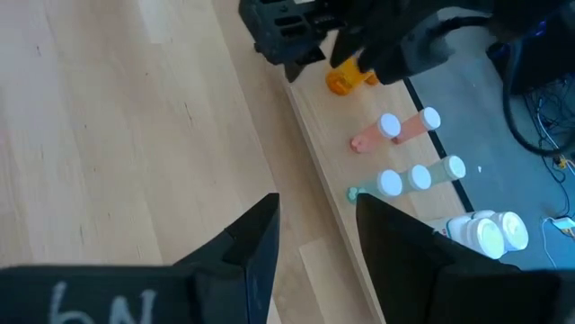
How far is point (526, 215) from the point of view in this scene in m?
1.931

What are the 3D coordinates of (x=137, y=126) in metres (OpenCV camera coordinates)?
(-0.159, -0.038, 0.313)

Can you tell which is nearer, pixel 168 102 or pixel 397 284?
pixel 397 284

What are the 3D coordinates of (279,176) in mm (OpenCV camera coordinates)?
(-8, 18, 360)

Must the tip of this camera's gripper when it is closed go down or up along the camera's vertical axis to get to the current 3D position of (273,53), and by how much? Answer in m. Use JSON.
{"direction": "up", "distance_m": 0.091}

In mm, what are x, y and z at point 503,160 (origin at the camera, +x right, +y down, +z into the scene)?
(1511, -9, 2019)

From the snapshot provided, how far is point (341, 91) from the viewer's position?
375mm

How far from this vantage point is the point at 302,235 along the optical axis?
0.348m

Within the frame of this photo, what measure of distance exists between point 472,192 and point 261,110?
6.079ft

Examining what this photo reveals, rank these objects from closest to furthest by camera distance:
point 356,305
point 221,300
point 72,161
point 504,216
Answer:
1. point 221,300
2. point 72,161
3. point 504,216
4. point 356,305

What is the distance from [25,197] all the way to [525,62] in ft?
9.750

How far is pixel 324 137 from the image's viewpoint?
350 mm

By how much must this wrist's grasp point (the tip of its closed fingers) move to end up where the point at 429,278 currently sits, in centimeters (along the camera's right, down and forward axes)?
(2.0, 0.6, -4.7)

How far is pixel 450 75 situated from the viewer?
6.832 ft

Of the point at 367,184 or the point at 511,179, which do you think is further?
the point at 511,179

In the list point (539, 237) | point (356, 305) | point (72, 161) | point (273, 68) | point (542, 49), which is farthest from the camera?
point (542, 49)

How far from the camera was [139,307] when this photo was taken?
0.037 metres

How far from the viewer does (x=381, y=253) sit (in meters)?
0.085

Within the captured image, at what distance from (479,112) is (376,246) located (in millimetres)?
2437

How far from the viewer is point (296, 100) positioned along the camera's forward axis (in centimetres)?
35.1

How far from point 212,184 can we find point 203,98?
106 mm

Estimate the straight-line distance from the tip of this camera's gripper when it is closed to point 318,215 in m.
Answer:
0.261

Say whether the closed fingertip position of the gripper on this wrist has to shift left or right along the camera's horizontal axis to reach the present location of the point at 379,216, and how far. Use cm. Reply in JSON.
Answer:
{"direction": "right", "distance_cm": 1.7}

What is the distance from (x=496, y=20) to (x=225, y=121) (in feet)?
0.895

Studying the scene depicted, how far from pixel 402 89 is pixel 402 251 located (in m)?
0.408

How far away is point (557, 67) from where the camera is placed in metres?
2.111

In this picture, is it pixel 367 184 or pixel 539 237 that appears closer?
pixel 367 184
